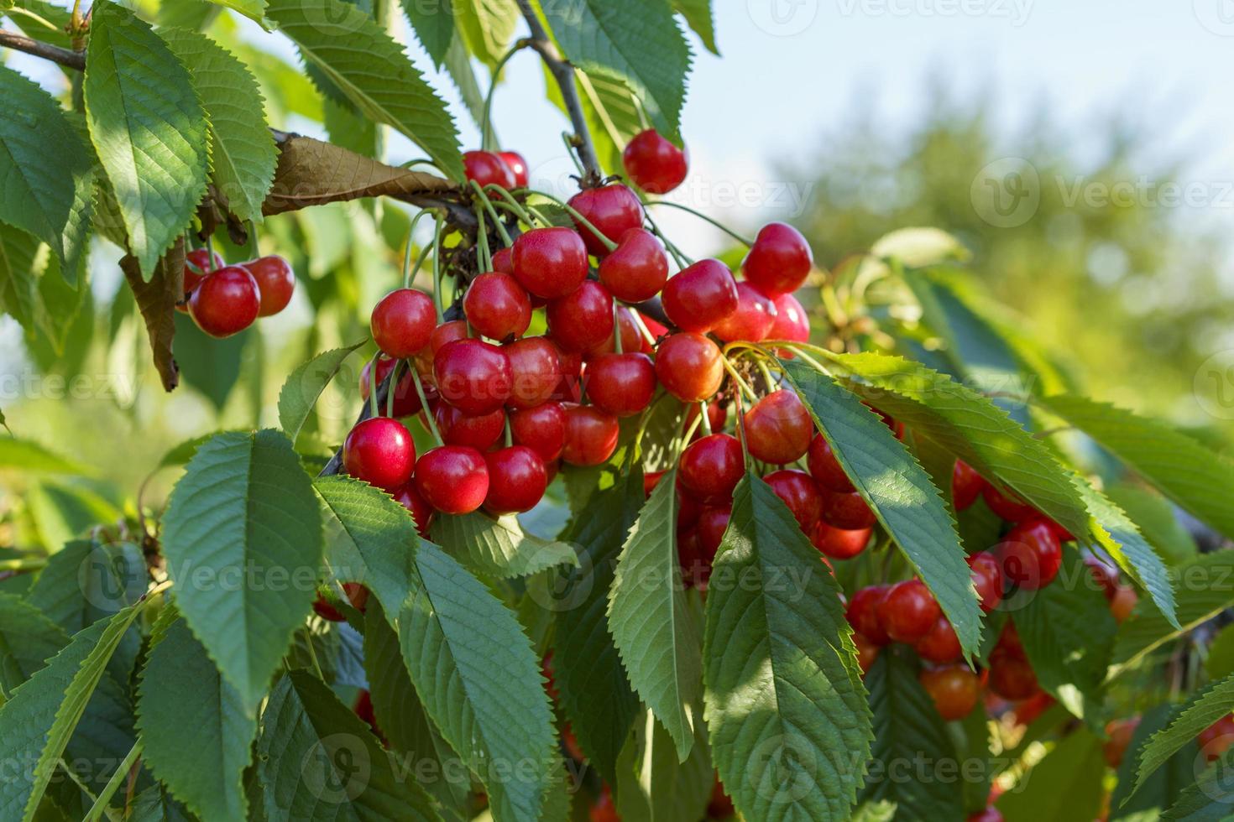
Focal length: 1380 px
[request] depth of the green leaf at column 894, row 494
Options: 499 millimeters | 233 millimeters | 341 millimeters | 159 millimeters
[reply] 341 millimeters
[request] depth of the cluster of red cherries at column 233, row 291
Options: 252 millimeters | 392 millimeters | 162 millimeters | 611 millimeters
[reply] 392 millimeters
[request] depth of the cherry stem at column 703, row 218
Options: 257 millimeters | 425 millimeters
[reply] 425 millimeters
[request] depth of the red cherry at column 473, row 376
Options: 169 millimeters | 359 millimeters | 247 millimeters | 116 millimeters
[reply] 359 millimeters
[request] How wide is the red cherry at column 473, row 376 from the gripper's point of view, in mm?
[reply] 22 millimeters
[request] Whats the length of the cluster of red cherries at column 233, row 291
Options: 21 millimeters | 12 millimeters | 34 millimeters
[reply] 34 millimeters
